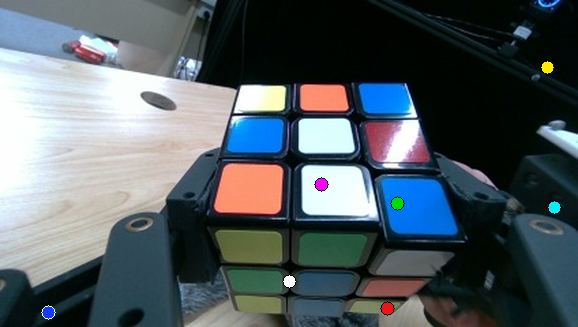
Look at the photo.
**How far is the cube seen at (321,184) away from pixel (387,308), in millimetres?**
They're about 65 mm apart.

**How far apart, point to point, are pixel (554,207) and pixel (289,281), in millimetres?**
The distance is about 168 mm.

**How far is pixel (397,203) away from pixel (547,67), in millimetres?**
I get 1177 mm.

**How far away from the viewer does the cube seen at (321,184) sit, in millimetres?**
About 79 mm from the camera.

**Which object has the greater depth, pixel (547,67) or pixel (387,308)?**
The farther one is pixel (547,67).

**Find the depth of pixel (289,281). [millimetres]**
Maybe 94 mm.

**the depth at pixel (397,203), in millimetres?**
Roughly 75 mm.

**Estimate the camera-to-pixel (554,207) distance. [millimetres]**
167 mm.

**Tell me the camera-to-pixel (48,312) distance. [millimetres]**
Somewhere near 59 mm.

